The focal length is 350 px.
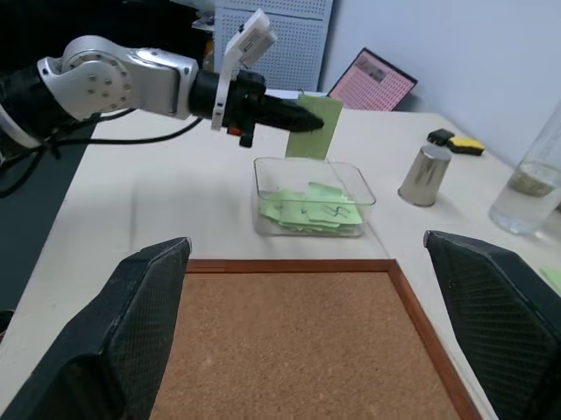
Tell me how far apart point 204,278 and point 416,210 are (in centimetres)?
33.5

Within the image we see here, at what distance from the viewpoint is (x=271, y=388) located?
10.39 inches

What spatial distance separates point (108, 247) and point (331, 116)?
0.280m

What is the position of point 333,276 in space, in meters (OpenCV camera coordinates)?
(0.060, 0.071, 0.376)

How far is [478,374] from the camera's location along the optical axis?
77 mm

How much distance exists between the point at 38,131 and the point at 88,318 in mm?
313

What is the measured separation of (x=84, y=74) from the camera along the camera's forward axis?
28.7 centimetres

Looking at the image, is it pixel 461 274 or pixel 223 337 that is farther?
pixel 223 337

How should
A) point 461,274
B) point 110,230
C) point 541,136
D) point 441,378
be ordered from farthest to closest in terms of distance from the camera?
point 541,136, point 110,230, point 441,378, point 461,274

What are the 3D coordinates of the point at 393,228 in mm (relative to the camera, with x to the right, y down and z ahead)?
(157, 25, 474)

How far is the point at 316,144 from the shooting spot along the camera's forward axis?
38.6cm

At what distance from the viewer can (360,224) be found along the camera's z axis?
1.472 feet

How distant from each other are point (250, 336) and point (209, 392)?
57mm

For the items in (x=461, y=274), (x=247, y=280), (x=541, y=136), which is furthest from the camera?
(x=541, y=136)

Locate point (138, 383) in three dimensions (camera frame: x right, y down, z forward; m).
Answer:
(-0.027, 0.033, 0.066)

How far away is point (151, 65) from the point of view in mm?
305

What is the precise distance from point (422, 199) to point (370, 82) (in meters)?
0.626

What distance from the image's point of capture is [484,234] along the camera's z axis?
0.490 m

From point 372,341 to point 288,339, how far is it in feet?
0.250

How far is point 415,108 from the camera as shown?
0.940 metres

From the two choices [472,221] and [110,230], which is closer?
[110,230]

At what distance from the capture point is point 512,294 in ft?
0.217

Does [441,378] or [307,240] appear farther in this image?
[307,240]
